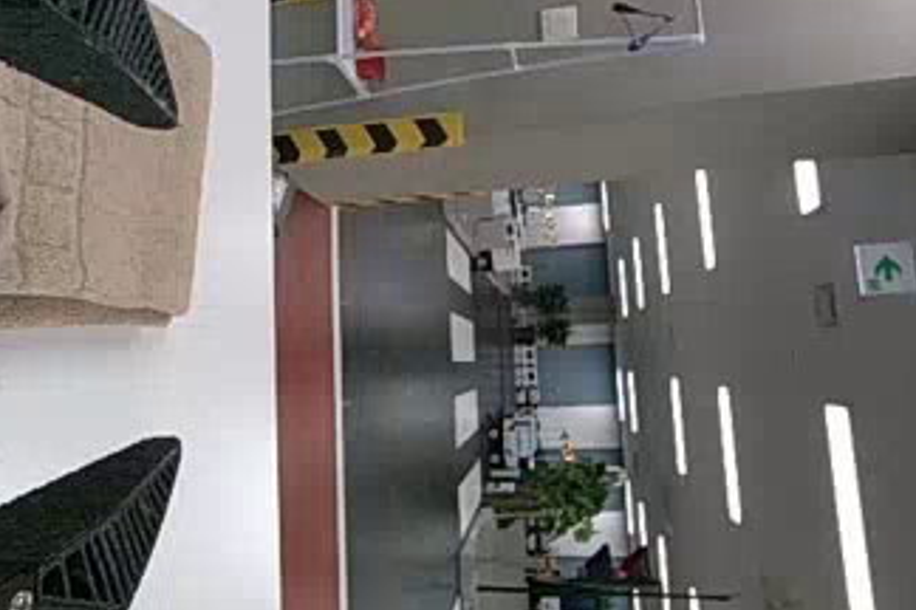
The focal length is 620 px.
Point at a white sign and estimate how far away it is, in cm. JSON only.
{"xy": [886, 261], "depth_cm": 264.8}
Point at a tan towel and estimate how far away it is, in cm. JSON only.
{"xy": [57, 190], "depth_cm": 27.4}
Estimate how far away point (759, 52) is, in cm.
198.5
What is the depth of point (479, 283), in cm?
966.0
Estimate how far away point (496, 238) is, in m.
8.726
